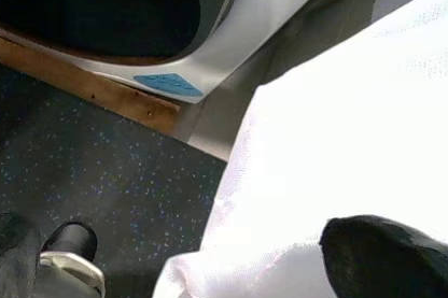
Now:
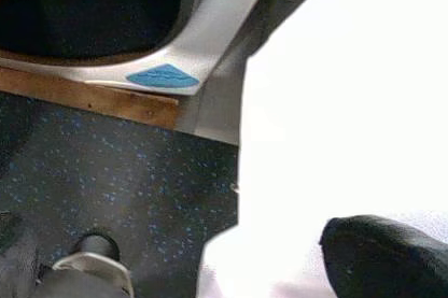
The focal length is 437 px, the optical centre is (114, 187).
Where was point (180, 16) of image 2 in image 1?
[197, 34]
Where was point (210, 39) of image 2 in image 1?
[221, 58]
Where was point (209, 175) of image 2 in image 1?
[196, 186]
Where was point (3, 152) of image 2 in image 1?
[1, 128]
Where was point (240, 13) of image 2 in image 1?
[252, 42]
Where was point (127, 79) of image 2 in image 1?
[134, 78]
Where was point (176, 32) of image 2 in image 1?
[187, 49]
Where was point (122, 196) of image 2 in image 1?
[109, 191]
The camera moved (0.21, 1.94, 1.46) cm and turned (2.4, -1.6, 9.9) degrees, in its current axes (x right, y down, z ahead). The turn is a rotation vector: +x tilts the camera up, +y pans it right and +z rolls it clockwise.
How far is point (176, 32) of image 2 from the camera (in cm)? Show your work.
In image 1: (187, 49)
Lens distortion: small
With the camera's turn undone = (187, 49) rotated by (-2.4, 1.6, -9.9) degrees = (175, 57)
Parallax in y = 57 − 32 = 25 px
Pixels from centre = 57 − 187 = -130 px
Depth = (focal length × move down − pixels from centre × move ahead) ÷ parallax = (437 × 1.94 − (-130) × 1.46) ÷ 25 = (847.78 − (-189.8)) ÷ 25 = 1037.58 ÷ 25 = 41.5 cm
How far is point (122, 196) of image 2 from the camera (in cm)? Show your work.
In image 1: (109, 191)
Lens distortion: small
With the camera's turn undone = (109, 191) rotated by (-2.4, 1.6, -9.9) degrees = (123, 209)
Parallax in y = 209 − 196 = 13 px
Pixels from centre = 209 − 187 = 22 px
Depth = (focal length × move down − pixels from centre × move ahead) ÷ parallax = (437 × 1.94 − 22 × 1.46) ÷ 13 = (847.78 − 32.12) ÷ 13 = 815.66 ÷ 13 = 62.7 cm
